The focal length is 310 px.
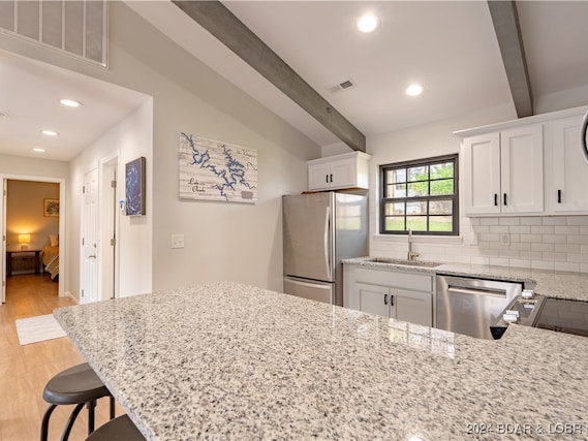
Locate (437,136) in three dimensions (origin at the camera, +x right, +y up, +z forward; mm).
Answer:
(1526, 894, 3386)

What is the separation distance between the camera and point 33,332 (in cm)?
358

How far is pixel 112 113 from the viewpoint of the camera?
306 cm

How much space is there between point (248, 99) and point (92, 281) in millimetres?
3102

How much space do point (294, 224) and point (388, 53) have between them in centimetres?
195

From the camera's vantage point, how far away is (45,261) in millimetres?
6638

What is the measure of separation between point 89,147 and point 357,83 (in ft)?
12.2

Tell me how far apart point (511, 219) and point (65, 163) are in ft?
21.4

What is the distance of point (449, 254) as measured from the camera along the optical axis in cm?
330

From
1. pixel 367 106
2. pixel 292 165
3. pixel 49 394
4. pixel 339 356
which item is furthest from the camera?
pixel 292 165

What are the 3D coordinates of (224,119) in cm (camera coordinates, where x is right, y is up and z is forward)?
(-73, 106, 323)

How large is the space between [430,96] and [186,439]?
334 cm

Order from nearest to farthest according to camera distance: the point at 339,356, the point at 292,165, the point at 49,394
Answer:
the point at 339,356
the point at 49,394
the point at 292,165

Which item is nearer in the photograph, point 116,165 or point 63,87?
point 63,87

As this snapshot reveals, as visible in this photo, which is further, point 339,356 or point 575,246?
point 575,246

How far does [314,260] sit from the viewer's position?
136 inches

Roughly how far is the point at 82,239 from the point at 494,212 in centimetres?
517

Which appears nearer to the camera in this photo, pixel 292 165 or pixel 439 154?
pixel 439 154

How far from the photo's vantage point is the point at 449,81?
9.20 ft

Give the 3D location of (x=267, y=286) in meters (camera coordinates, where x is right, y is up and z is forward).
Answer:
(-0.32, -0.76, 3.59)

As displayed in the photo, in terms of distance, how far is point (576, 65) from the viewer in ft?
8.05

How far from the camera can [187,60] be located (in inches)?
116

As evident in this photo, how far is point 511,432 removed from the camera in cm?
48
